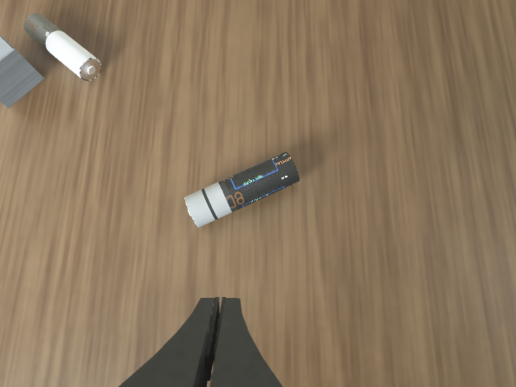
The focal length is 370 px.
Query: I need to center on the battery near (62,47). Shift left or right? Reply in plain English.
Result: Left.
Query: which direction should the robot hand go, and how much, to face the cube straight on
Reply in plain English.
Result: Jog 16 centimeters left and 8 centimeters up.
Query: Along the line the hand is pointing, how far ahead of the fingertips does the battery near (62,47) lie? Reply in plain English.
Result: About 19 centimeters along the axis.
